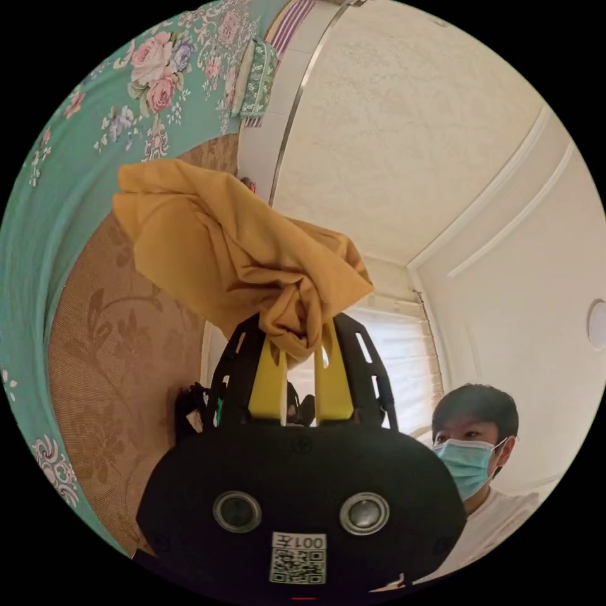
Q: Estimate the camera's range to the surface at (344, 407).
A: 6.4 cm
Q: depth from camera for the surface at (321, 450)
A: 4.5 cm
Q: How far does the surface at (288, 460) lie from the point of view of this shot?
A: 4.2 cm
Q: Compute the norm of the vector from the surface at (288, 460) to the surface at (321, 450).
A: 1.1 cm
